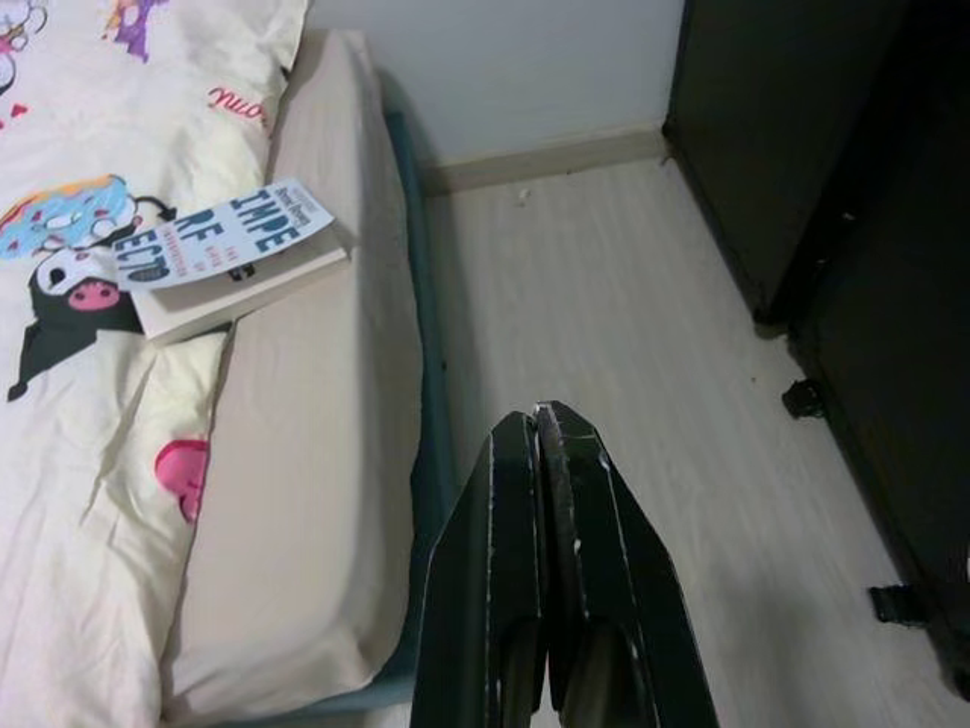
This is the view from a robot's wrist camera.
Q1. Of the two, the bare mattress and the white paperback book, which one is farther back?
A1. the white paperback book

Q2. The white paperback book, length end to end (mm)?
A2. 201 mm

